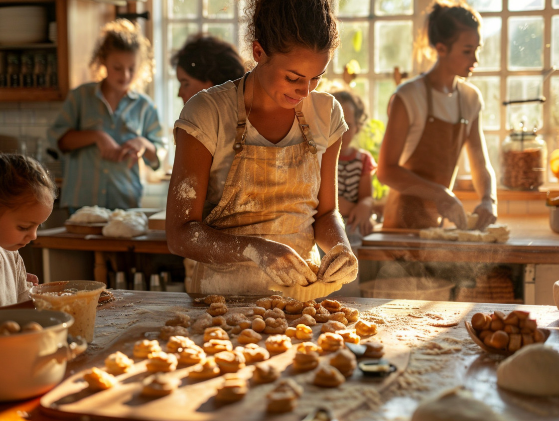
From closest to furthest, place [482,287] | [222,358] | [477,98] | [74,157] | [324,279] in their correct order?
[222,358] < [324,279] < [482,287] < [477,98] < [74,157]

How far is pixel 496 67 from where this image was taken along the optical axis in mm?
4162

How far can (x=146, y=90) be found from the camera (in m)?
4.66

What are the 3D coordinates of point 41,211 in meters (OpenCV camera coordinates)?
(-0.61, 0.00, 1.54)

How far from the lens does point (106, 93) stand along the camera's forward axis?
12.9 feet

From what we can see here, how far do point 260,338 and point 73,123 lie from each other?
2970 mm

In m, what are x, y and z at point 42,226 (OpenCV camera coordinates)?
(-1.67, 0.11, 4.24)

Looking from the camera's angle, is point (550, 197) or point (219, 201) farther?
point (550, 197)

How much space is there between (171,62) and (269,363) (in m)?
2.30

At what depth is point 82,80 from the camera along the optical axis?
438cm

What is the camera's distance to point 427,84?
320 centimetres

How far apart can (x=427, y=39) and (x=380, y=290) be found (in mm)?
1464

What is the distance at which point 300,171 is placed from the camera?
1890 millimetres

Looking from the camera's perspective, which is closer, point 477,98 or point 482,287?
point 482,287

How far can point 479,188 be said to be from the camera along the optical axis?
3.28 metres

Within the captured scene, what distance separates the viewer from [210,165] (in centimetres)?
183

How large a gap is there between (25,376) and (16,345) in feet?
0.20

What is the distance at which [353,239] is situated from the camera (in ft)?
9.66

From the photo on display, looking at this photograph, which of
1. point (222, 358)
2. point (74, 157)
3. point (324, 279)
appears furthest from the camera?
point (74, 157)

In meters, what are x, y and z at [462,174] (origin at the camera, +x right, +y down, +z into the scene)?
(1.29, -0.26, 4.28)

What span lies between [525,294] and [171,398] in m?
2.04

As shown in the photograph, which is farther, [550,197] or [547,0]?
[547,0]

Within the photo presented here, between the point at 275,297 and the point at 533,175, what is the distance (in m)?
2.56
